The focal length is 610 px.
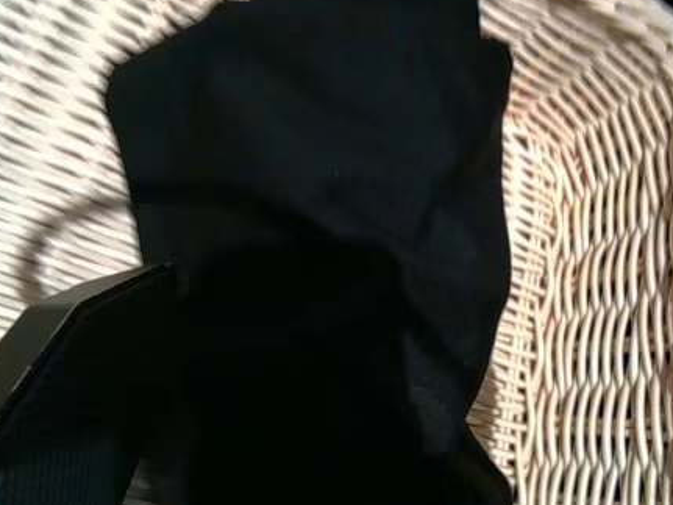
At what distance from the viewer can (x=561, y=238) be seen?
0.710ft

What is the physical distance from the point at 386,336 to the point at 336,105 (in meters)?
0.057

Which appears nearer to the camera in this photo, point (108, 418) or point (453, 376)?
point (108, 418)

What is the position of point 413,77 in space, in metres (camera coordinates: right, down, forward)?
(0.020, -0.046, 0.156)

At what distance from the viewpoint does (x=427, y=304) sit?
0.460 feet

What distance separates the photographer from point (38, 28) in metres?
0.171

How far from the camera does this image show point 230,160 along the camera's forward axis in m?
0.144

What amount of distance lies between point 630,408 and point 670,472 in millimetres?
21

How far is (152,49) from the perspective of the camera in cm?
16.4

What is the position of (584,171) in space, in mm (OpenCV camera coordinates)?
(92, -30, 218)

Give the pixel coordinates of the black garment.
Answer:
(325, 163)

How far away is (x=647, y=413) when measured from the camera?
17.6 centimetres

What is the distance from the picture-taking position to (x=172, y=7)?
0.185 m

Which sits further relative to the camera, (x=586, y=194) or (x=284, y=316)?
(x=586, y=194)

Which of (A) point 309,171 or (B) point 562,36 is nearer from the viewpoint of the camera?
(A) point 309,171

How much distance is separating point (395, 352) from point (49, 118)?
0.112 m

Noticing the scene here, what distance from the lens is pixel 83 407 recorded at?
78 mm
